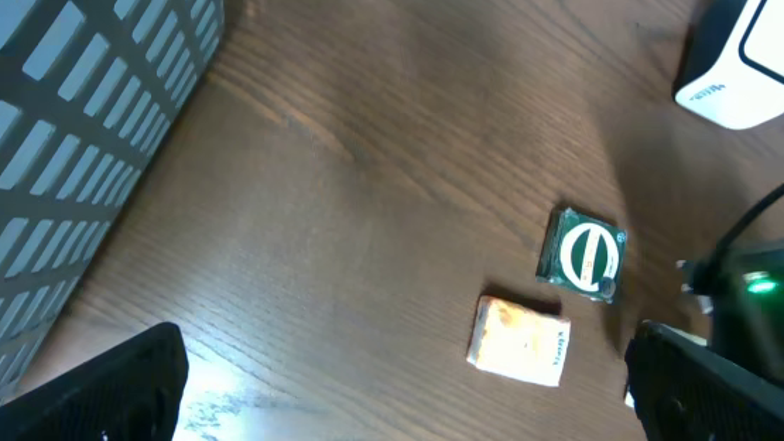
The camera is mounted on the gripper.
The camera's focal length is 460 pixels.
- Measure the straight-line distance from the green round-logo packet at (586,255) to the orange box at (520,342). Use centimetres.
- 9.4 cm.
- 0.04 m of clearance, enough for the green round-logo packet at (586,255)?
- No.
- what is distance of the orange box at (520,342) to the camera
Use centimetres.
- 35.0 cm.
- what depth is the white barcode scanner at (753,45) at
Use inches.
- 15.6 in.
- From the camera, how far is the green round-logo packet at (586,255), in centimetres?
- 38.1 cm.
